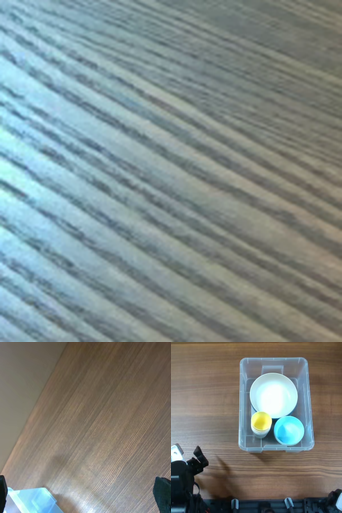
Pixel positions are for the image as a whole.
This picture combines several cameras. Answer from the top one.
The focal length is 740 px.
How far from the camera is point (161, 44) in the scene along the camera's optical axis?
223 mm

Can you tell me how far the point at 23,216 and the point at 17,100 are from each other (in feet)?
0.11

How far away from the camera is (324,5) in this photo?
0.23 m

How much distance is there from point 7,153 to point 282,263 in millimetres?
79

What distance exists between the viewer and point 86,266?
0.659ft

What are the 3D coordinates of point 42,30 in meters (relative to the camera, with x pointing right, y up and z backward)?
(-0.036, 0.041, -0.226)

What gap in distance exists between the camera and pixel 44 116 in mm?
216

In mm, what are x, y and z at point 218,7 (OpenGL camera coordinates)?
(15, 50, -228)

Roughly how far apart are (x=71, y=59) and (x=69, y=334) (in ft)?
0.25

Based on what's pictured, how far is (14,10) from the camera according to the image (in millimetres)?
228

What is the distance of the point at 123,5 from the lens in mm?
228

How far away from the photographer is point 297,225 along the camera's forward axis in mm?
203

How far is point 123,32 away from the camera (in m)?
0.23

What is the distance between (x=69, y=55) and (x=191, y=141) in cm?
4.4

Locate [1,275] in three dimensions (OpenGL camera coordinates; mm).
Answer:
(-40, -25, -201)

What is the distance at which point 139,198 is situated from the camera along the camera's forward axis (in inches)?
8.14
